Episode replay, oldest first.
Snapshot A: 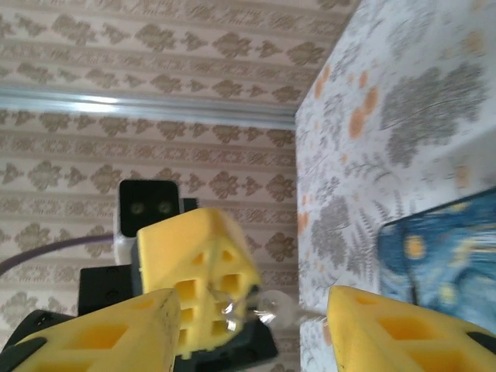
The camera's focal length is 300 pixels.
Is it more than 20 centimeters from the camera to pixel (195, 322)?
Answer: No.
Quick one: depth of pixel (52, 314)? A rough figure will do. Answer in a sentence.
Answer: In this image, the depth of pixel (52, 314) is roughly 21 centimeters.
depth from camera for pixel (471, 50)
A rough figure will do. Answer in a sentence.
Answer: From where the picture was taken, pixel (471, 50) is about 22 centimeters away.
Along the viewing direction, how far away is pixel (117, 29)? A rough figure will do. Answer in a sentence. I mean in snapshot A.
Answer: The range from the camera to pixel (117, 29) is 51 centimeters.
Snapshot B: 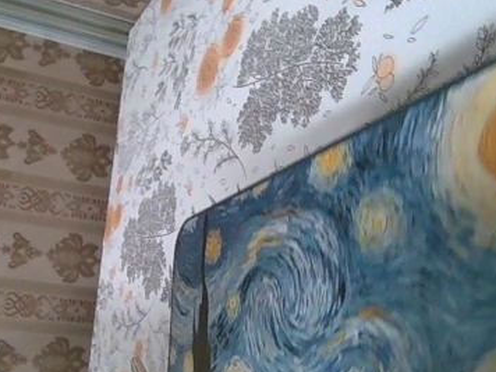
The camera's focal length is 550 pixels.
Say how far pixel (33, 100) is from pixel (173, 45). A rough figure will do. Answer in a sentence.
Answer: Going straight from pixel (33, 100) to pixel (173, 45) covers 29 centimeters.
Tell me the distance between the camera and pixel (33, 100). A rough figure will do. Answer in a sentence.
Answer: Pixel (33, 100) appears at a camera distance of 72 centimeters.
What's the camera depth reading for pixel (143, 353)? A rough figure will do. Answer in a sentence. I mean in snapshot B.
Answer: The camera's distance to pixel (143, 353) comes out to 46 centimeters.
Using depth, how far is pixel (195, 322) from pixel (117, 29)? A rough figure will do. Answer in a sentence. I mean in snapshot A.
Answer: The actual distance between pixel (195, 322) and pixel (117, 29) is close to 54 centimeters.
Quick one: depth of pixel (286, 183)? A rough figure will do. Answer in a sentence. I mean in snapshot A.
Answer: The depth of pixel (286, 183) is 75 centimeters.
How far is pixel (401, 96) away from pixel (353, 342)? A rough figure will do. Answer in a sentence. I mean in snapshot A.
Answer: The distance separating pixel (401, 96) and pixel (353, 342) is roughly 28 centimeters.
